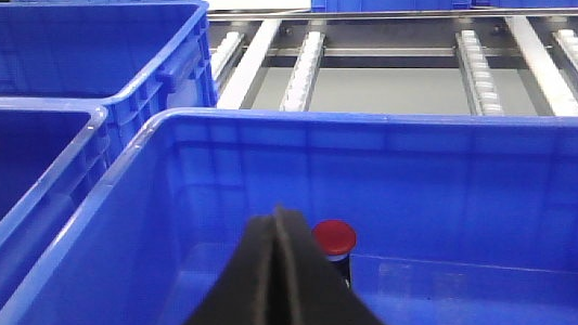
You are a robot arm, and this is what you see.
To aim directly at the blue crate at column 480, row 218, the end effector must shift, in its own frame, down.
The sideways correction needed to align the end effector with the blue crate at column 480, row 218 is 18.8 centimeters to the right.
